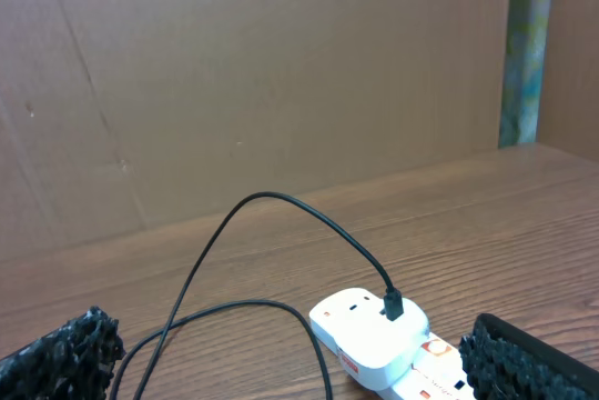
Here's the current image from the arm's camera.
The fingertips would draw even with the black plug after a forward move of 13.7 centimetres.
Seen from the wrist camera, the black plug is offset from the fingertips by 6.9 centimetres to the right.
